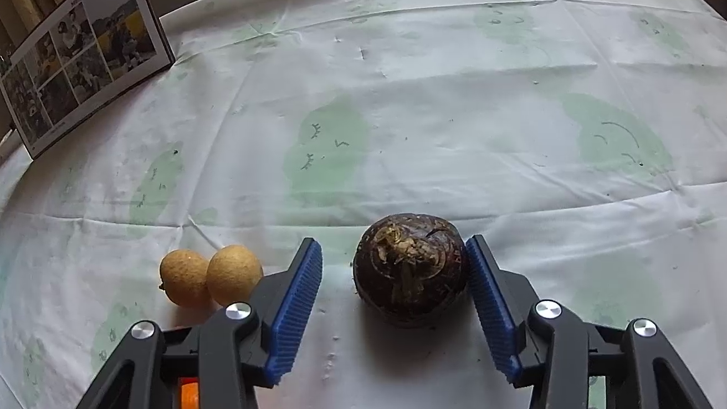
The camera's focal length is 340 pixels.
Input: Find the dark brown wrinkled fruit and give the pixel. Not visible? Then just say "absent".
Output: column 410, row 277
